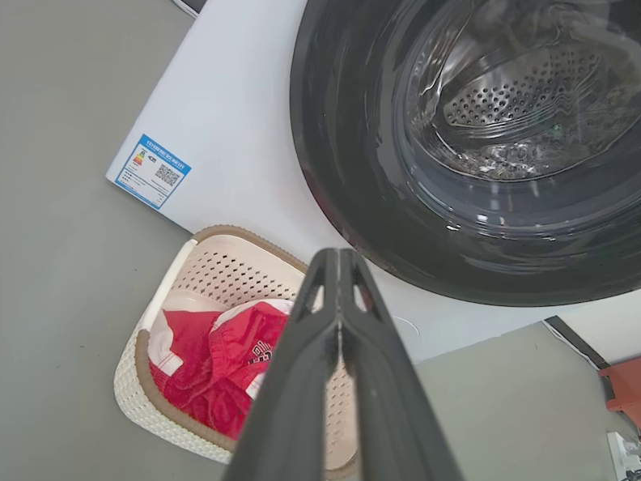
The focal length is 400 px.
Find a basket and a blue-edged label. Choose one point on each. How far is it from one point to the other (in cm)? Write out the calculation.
Basket: at (228, 271), depth ≈ 52.8 cm
Blue-edged label: at (153, 174), depth ≈ 52.9 cm
Offset across the image ≈ 16.5 cm
Depth offset = 52.9 - 52.8 = 0.1 cm
Total distance = √(offset across the image² + depth offset²) = √(16.5² + 0.1²) = 16.5 cm
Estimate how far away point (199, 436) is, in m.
0.34
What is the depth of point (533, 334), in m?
1.23
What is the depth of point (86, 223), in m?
0.51
